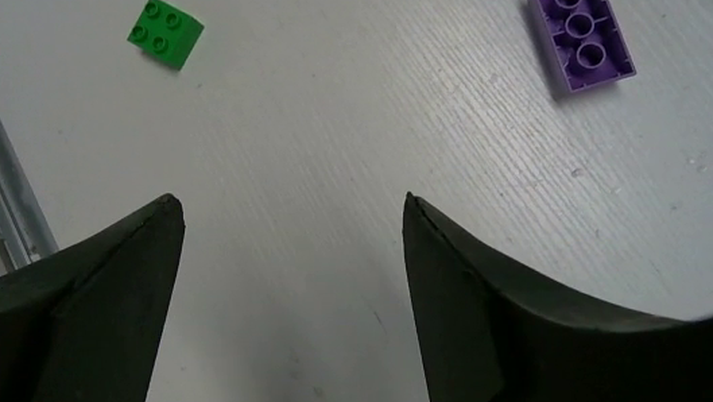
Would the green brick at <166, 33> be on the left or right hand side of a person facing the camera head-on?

right

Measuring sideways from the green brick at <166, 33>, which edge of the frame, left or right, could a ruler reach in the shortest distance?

left

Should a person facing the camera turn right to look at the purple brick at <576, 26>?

no

